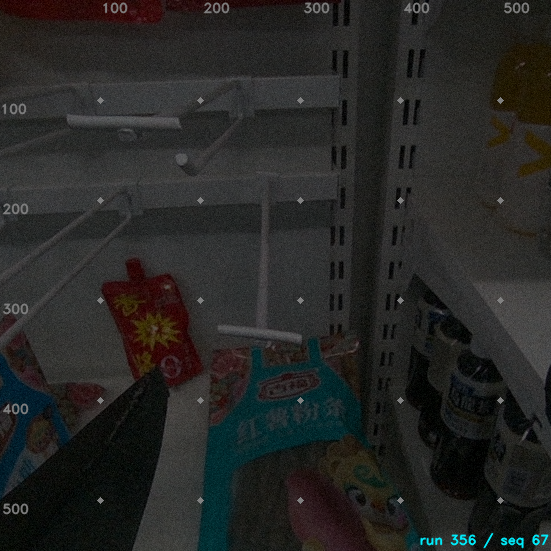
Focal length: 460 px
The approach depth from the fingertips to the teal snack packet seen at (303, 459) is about 0.222m.
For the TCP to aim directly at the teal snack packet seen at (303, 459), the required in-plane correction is 0.017m to the left and 0.298m down.
